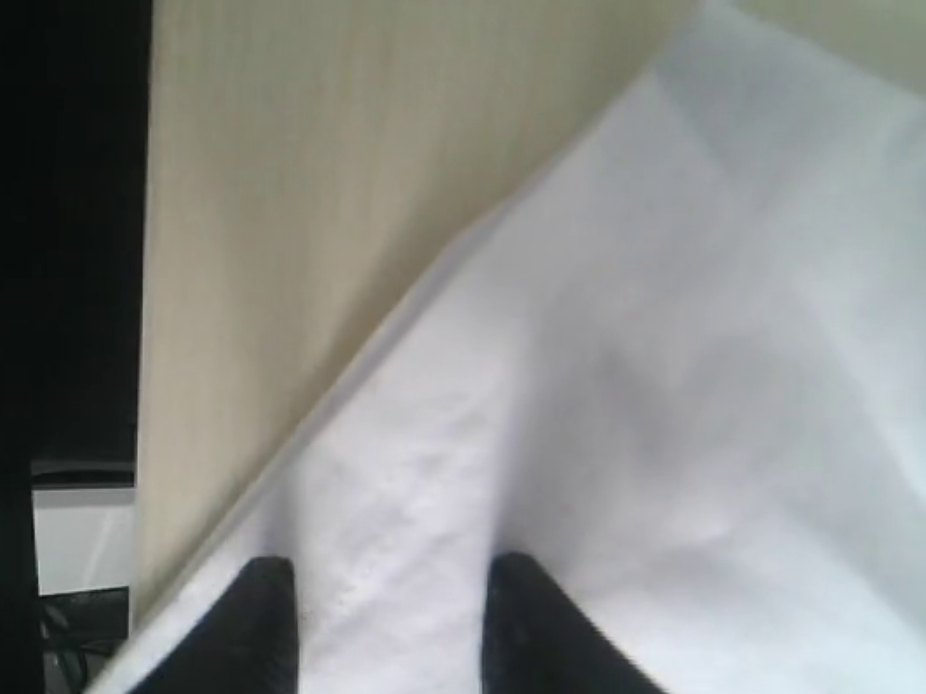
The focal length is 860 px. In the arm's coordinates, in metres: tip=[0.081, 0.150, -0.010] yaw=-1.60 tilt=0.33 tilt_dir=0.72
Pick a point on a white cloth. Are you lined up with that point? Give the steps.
White cloth: pixel (665, 381)
Spot straight below the gripper: (401, 624)
Error right in the picture ≈ 0.034 m
Error up in the picture ≈ 0.035 m
Picture right, in the arm's axes = (cos(yaw), sin(yaw)) = (cos(-1.60), sin(-1.60)) = (-0.029, -1.000)
Picture up, in the arm's axes = (-sin(yaw), cos(yaw)) = (1.000, -0.029)
Move = error right × picture right + error up × picture up = 0.034 × (-0.029, -1.000) + 0.035 × (1.000, -0.029) = (0.034, -0.035) m
Goal = tip + move = (0.081, 0.150) + (0.034, -0.035) = (0.115, 0.115) m
Distance to move = √(0.034² + (-0.035)²) = 0.049 m
Lined up (within 0.02 m)? 0.049 ≥ 0.02, so no
